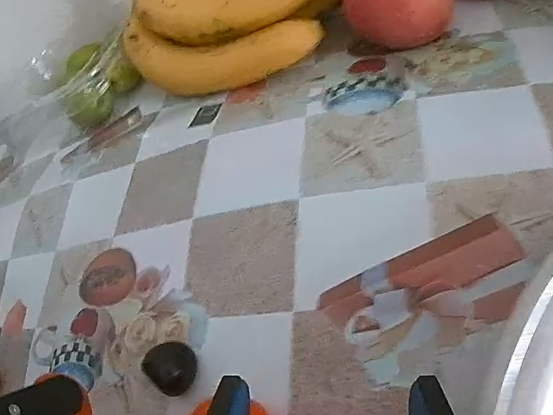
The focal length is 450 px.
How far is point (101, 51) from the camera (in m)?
0.340
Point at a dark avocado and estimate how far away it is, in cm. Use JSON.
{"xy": [172, 367], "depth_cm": 19.8}
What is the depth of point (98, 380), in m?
0.232
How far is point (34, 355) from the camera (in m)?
0.260
